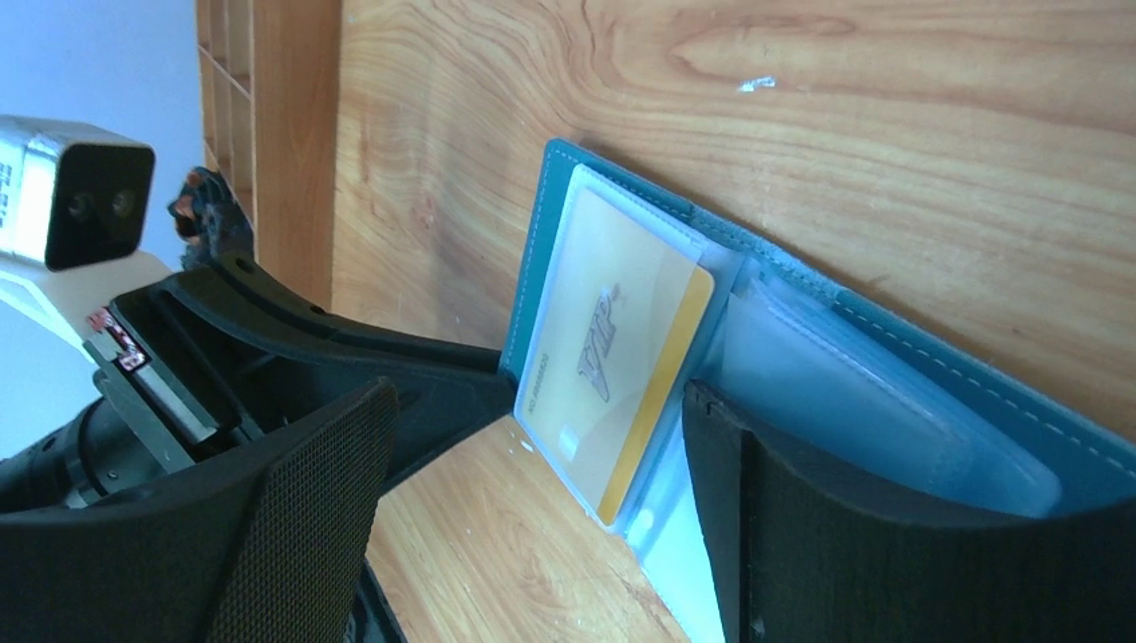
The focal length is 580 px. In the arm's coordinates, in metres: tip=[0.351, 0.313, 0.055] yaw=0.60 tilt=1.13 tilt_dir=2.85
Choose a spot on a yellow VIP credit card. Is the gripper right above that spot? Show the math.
Yellow VIP credit card: at (628, 291)
Going straight down, the gripper lands at: (604, 384)
Gap right in the image ≈ 0.011 m
Gap up in the image ≈ 0.026 m
Image right, in the arm's axes = (cos(yaw), sin(yaw)) = (cos(0.60), sin(0.60)) = (0.825, 0.565)
Image up, in the arm's axes = (-sin(yaw), cos(yaw)) = (-0.565, 0.825)
Move = gap right × image right + gap up × image up = 0.011 × (0.825, 0.565) + 0.026 × (-0.565, 0.825) = (-0.006, 0.028) m
Goal = tip + move = (0.351, 0.313) + (-0.006, 0.028) = (0.345, 0.341) m
Length of the move = √((-0.006)² + 0.028²) = 0.029 m
Lined up (within 0.02 m)? 0.029 ≥ 0.02, so no
